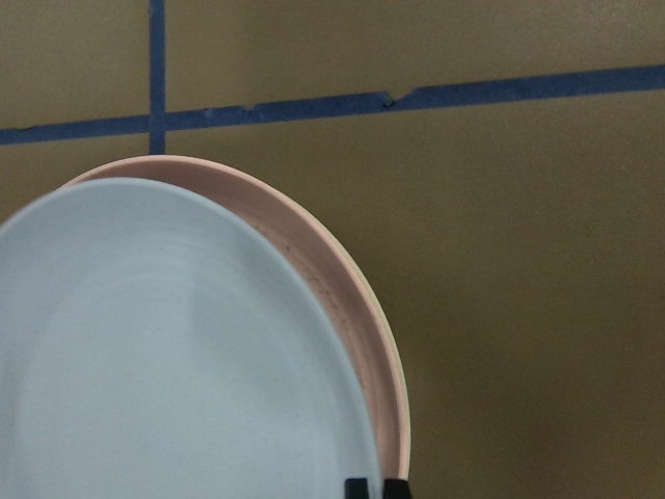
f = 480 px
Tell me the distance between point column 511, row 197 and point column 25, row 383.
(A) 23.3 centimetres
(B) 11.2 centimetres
(A)
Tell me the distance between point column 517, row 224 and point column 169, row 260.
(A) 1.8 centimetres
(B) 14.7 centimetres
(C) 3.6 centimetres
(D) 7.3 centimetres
(B)
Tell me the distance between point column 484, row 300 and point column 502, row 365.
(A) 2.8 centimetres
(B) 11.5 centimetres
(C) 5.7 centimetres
(A)
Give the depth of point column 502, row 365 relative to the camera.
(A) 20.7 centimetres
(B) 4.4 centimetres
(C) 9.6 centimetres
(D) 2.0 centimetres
(A)
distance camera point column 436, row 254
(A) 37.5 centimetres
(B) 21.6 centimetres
(B)
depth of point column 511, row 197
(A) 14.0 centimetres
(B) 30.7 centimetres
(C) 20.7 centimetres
(C)
